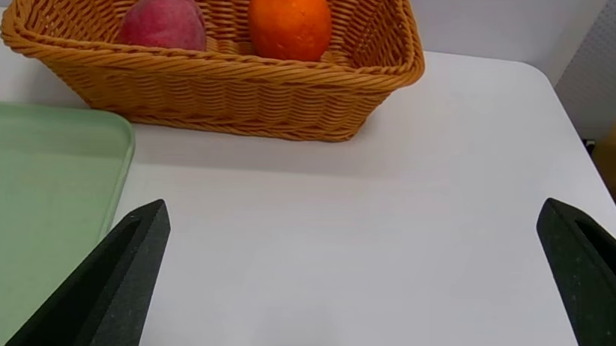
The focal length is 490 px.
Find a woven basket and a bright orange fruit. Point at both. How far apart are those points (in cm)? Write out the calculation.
Woven basket: at (220, 89), depth ~ 35.5 cm
Bright orange fruit: at (291, 16), depth ~ 39.5 cm
Offset across the image ~ 8.7 cm
Depth offset = 39.5 - 35.5 = 4.0 cm
Straight-line distance = sqrt(offset across the image**2 + depth offset**2) = sqrt(8.7**2 + 4.0**2) = 9.6 cm
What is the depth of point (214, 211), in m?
0.35
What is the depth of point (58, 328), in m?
0.09
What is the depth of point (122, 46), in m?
0.32
